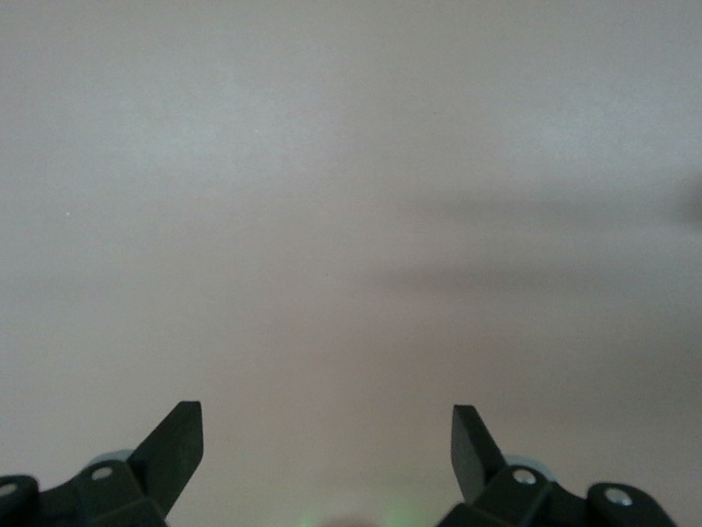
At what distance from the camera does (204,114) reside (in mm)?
552

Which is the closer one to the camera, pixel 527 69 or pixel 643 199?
pixel 527 69

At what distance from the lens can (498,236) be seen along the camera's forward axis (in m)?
0.589

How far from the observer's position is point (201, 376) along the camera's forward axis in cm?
63.8

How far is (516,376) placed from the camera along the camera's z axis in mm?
637

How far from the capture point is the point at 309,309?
61.4 cm

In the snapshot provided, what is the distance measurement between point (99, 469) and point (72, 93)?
57.3cm

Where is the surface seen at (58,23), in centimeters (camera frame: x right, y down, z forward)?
(-36.9, -30.5, 52.7)

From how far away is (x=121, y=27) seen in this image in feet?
1.731

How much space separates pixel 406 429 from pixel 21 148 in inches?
26.47

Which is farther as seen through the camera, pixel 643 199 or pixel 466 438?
pixel 643 199

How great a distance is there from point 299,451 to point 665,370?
1.873ft

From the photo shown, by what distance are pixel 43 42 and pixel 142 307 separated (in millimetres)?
361

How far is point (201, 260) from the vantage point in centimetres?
59.8

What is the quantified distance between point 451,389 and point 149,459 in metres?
0.545

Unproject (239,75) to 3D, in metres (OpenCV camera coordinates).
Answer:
(-0.147, -0.246, 0.540)

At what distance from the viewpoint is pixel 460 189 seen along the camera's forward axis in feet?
1.882

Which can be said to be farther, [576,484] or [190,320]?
[576,484]

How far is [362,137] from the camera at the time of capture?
0.558 metres

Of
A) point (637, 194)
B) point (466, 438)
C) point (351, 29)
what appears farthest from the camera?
point (637, 194)

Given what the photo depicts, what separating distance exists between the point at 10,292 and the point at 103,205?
0.645ft

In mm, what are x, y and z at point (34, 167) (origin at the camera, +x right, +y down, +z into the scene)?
(-431, -136, 568)

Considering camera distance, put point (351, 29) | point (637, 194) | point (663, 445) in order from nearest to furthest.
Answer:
point (351, 29)
point (637, 194)
point (663, 445)
